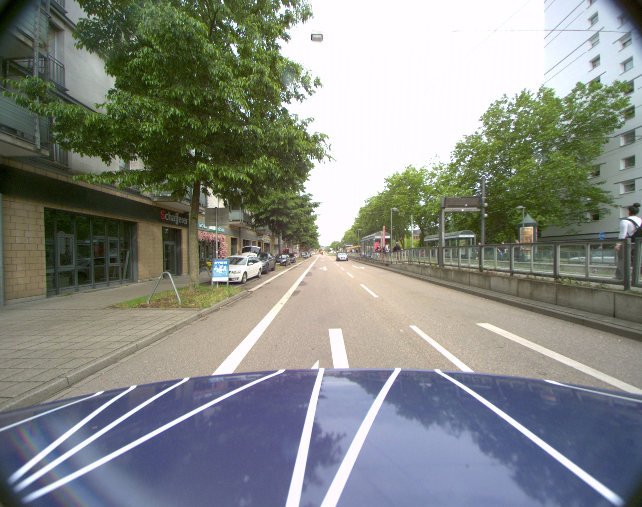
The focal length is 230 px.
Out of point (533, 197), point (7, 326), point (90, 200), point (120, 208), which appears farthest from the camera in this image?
point (533, 197)

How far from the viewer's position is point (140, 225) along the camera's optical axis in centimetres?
1111

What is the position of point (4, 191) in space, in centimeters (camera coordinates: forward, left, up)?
(624, 881, 179)

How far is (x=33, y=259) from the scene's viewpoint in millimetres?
6995

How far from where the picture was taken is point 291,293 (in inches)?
372

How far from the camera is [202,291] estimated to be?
9393 mm

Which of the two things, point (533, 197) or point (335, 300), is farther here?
point (533, 197)

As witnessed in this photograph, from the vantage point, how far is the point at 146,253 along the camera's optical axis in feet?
37.6

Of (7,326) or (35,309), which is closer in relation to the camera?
(7,326)

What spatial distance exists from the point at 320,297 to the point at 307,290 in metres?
1.74

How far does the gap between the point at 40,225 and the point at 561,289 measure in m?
14.6

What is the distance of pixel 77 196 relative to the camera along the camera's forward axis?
8131 mm

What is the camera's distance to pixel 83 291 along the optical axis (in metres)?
8.80

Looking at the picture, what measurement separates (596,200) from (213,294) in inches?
1533

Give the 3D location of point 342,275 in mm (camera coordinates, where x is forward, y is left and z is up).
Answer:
(15666, -1401, -1338)

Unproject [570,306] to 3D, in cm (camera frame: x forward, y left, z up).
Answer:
(476, -524, -106)

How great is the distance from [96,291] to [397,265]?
52.8 feet

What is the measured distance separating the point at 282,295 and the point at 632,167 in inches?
1623

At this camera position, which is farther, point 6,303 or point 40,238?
point 40,238

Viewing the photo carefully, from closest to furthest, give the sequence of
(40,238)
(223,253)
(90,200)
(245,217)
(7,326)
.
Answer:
(7,326)
(40,238)
(90,200)
(223,253)
(245,217)

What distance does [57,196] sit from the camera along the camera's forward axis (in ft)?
24.6

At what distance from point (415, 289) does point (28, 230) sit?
13.3m

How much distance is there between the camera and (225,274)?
908 centimetres
